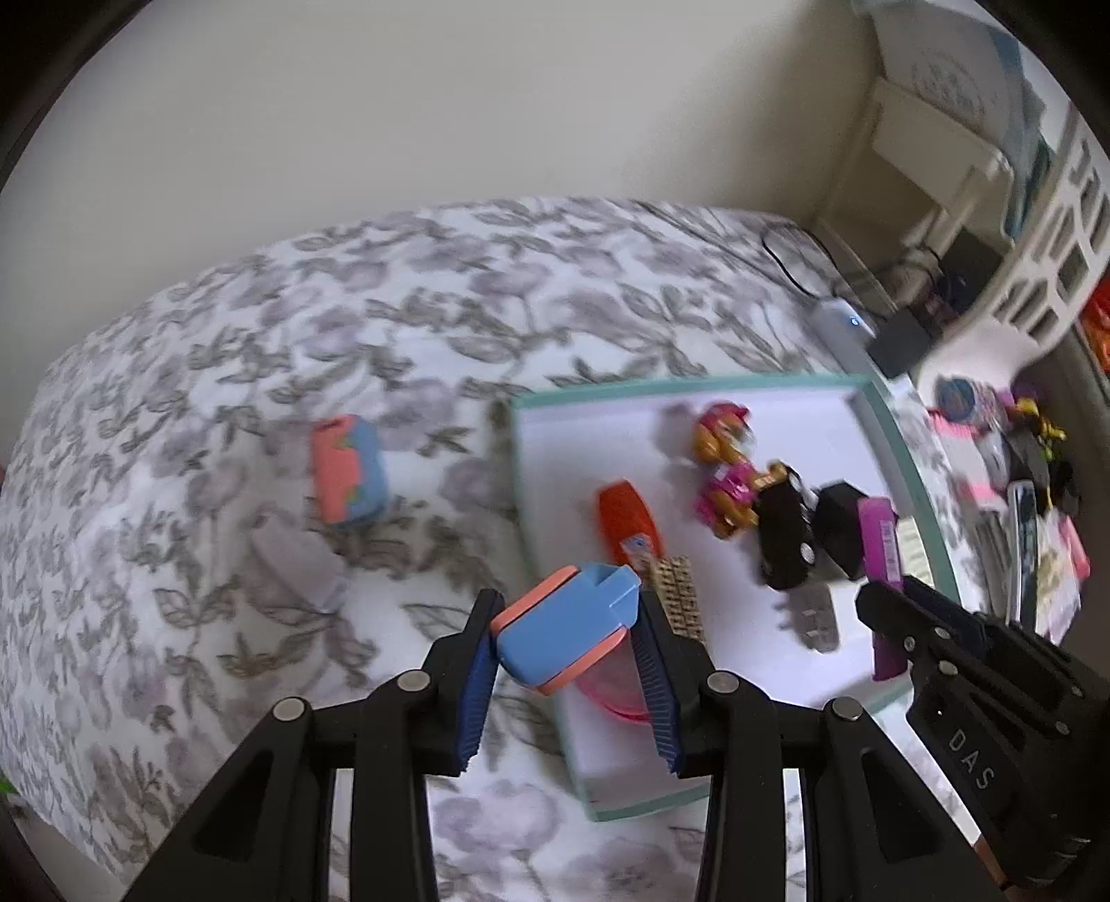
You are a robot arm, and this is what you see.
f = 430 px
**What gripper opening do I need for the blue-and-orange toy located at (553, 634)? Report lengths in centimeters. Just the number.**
2.3

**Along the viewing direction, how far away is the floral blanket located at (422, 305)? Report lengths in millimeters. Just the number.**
309

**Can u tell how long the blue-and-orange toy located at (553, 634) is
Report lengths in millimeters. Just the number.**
38

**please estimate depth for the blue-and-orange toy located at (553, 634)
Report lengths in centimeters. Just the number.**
9.4

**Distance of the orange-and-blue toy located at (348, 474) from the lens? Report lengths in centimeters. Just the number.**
22.5

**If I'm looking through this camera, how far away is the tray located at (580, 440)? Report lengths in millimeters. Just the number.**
263

